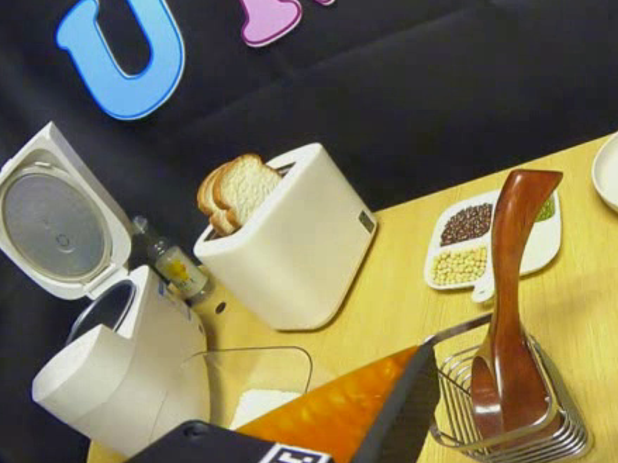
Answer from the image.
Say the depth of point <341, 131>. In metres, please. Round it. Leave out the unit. 0.74
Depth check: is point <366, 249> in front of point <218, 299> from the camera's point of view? yes
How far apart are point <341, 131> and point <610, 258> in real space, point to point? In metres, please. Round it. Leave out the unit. 0.51
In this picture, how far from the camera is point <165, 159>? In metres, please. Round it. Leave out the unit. 0.93
